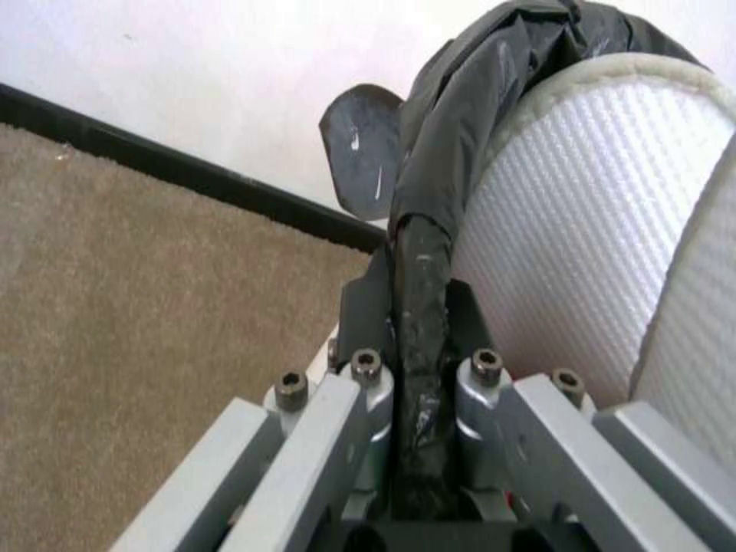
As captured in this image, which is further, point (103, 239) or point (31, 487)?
point (103, 239)

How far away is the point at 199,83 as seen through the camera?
0.431m

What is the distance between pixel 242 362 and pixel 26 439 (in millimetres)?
227

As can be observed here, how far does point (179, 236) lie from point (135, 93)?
0.491ft

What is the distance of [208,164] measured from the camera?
1.739 ft

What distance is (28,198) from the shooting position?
0.469 m

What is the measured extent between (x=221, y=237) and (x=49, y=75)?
0.239 m

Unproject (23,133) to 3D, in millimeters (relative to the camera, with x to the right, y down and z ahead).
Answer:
(-459, -143, 492)

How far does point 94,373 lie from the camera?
432 mm

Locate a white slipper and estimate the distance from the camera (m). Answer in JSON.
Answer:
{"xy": [583, 230], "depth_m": 0.156}

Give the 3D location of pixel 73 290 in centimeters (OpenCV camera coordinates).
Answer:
(-36.1, 1.4, 45.3)

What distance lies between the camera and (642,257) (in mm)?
153

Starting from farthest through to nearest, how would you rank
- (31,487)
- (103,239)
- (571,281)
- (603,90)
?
(103,239) > (31,487) > (571,281) > (603,90)

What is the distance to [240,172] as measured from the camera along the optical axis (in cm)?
54.1

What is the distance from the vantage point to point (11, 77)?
441 mm

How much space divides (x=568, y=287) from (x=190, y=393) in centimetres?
44.5

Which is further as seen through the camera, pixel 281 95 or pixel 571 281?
pixel 281 95

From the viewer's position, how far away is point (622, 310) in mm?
161
